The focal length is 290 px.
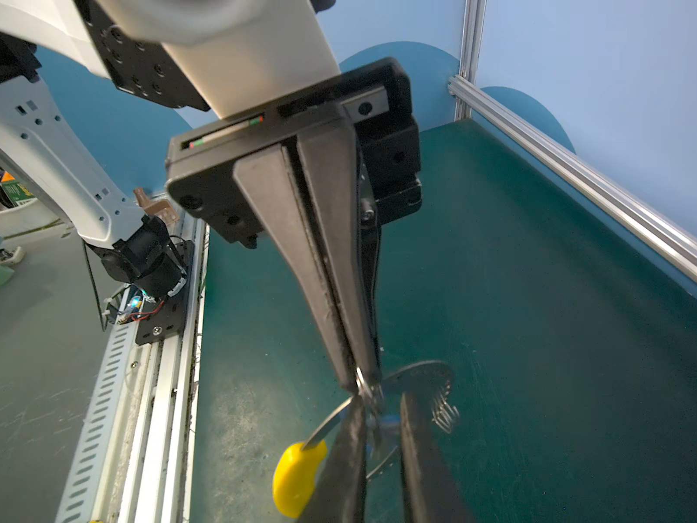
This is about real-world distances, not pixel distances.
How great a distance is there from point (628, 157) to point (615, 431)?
1.305ft

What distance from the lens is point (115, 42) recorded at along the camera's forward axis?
175 mm

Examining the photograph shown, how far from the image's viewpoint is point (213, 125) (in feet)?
0.388

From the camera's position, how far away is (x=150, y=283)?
0.514 metres

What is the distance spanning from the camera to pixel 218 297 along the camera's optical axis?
0.539m

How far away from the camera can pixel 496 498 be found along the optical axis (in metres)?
0.310

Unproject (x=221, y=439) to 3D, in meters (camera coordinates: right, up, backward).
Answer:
(-0.155, -0.206, -0.400)

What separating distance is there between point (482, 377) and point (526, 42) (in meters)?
0.612

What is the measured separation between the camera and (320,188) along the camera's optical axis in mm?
97

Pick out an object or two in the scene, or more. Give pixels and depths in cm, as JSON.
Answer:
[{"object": "keys", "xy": [387, 423], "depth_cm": 9.2}]

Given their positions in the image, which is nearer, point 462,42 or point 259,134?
point 259,134

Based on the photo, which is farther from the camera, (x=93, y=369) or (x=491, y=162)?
(x=491, y=162)

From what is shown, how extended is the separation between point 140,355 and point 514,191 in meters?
0.717

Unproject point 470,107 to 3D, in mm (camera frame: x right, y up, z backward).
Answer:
(340, 399, -754)

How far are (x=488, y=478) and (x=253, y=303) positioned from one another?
398mm

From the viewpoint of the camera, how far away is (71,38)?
19.2cm

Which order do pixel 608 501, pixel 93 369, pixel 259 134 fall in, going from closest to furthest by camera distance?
pixel 259 134 < pixel 608 501 < pixel 93 369

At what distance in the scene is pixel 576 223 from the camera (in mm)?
497
